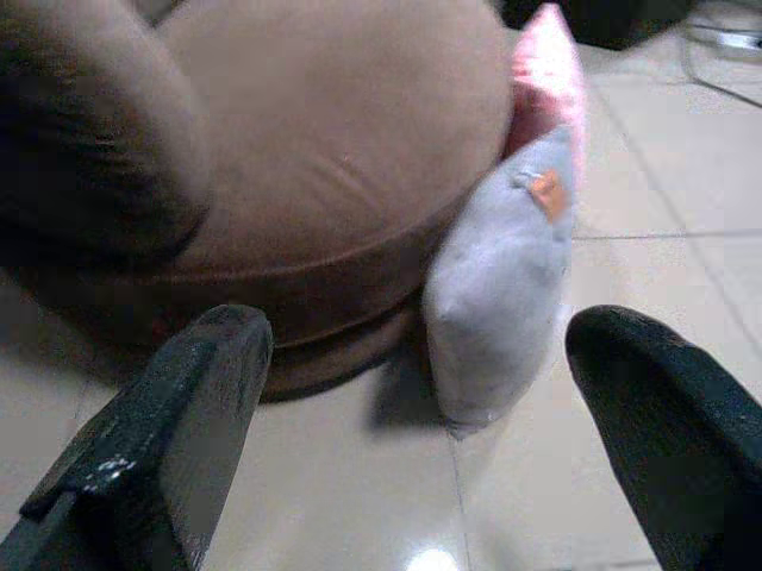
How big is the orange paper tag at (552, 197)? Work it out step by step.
True span ≈ 4.6 cm
Edges: (539, 177), (562, 212)
Apparent span = √((562 − 539)² + (212 − 177)²) = 42 px
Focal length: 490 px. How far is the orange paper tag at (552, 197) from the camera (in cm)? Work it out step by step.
Distance from the camera = focal length × true span / apparent span = 490 × 4.6 / 42 = 53.7 cm
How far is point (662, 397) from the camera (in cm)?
7.3
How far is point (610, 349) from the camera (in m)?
0.09
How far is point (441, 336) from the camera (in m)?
0.47
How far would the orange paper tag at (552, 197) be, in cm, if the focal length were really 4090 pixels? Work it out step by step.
Distance from the camera = focal length × true span / apparent span = 4090 × 4.6 / 42 = 448.0 cm
